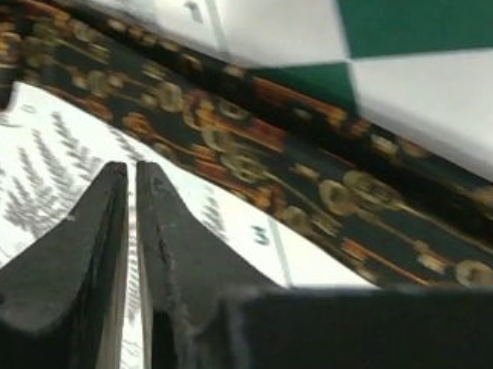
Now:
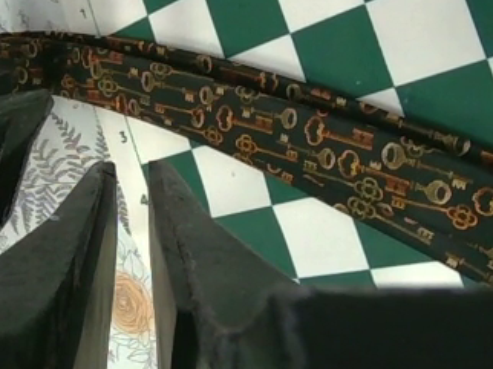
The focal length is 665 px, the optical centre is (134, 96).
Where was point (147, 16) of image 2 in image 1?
[353, 51]
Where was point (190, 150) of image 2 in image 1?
hidden
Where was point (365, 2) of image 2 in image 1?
out of view
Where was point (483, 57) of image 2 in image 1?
out of view
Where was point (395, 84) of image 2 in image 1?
out of view
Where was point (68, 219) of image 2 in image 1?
on the gripper
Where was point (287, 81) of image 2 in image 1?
out of view
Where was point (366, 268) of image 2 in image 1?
out of view
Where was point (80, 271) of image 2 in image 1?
on the gripper
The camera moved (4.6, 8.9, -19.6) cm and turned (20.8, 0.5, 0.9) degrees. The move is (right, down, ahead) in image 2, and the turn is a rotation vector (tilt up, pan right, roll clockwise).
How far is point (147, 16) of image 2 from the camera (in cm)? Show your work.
Match in image 1: (353, 51)
Lens distortion: small
With the camera's turn undone = (353, 51) rotated by (-20.8, -0.5, -0.9) degrees = (357, 295)
Disparity in y = 295 − 16 = 279 px
Pixels from centre = 295 − 96 = 199 px
Depth = (focal length × move down − pixels from centre × move ahead) ÷ disparity = (665 × 8.9 − 199 × (-19.6)) ÷ 279 = (5918.5 − (-3900.4)) ÷ 279 = 9818.9 ÷ 279 = 35.2 cm
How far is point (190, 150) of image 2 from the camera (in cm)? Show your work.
Match in image 1: hidden, so can't triangulate
Depth ≈ 34.7 cm
